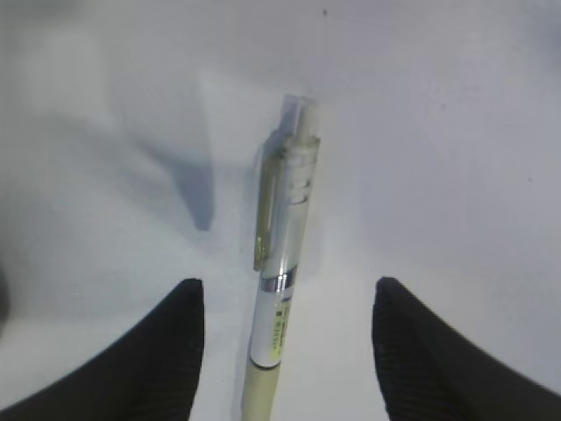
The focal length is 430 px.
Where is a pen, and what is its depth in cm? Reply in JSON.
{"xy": [287, 170], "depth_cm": 12.4}
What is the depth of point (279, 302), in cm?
14.2
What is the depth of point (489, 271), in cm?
15.2
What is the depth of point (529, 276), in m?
0.15
